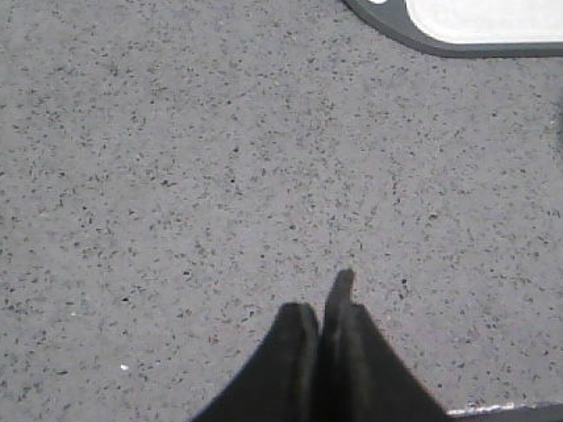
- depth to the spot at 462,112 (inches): 14
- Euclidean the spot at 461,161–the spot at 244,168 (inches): 5
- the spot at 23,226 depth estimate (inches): 12
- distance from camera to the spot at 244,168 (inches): 13
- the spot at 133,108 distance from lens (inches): 14
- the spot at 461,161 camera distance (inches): 14
